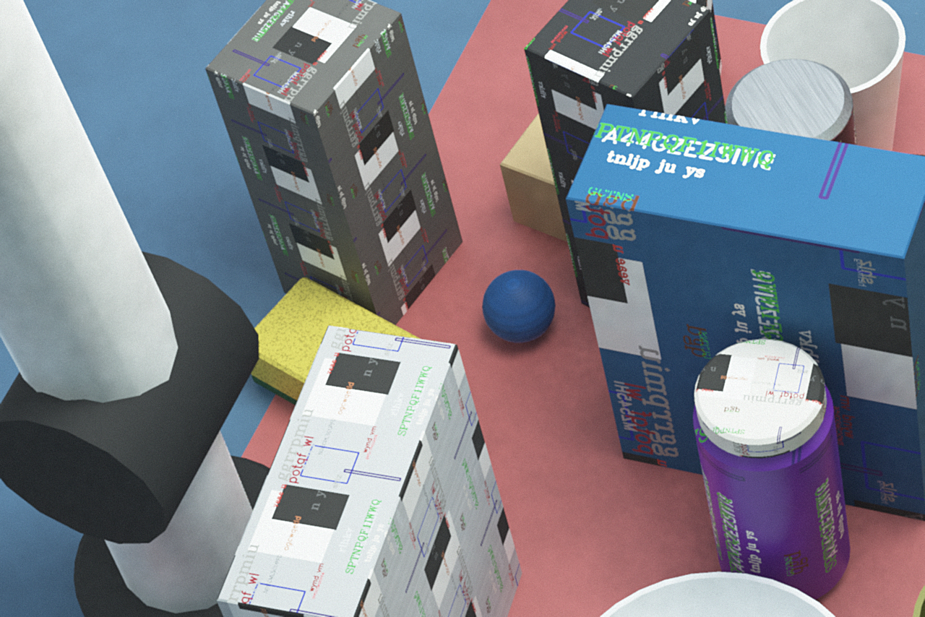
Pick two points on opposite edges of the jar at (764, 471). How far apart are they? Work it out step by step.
Actual size ~ 6.5 cm
Edges: (704, 479), (839, 462)
Apparent size = sqrt((839 - 704)**2 + (479 - 462)**2) = 136 px
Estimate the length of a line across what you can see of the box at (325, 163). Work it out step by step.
Actual size ~ 10.4 cm
Edges: (246, 185), (434, 134)
Apparent size = sqrt((434 - 246)**2 + (185 - 134)**2) = 195 px
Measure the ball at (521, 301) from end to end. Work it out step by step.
Actual size ~ 3.9 cm
Edges: (498, 336), (538, 276)
Apparent size = sqrt((538 - 498)**2 + (336 - 276)**2) = 72 px
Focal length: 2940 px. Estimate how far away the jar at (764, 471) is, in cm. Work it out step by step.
Distance from the camera = focal length * actual size / apparent size = 2940 * 6.5 / 136 = 140.5 cm
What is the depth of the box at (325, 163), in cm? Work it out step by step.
Distance from the camera = focal length * actual size / apparent size = 2940 * 10.4 / 195 = 156.8 cm
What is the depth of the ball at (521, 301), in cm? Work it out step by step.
Distance from the camera = focal length * actual size / apparent size = 2940 * 3.9 / 72 = 159.2 cm
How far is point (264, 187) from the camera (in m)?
1.573
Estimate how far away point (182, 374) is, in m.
1.377
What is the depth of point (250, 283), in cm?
166.8
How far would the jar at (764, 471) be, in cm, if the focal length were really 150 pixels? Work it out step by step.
Distance from the camera = focal length * actual size / apparent size = 150 * 6.5 / 136 = 7.2 cm
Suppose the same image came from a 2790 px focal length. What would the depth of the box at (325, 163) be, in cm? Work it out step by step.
Distance from the camera = focal length * actual size / apparent size = 2790 * 10.4 / 195 = 148.8 cm
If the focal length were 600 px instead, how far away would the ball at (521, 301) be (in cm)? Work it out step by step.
Distance from the camera = focal length * actual size / apparent size = 600 * 3.9 / 72 = 32.5 cm
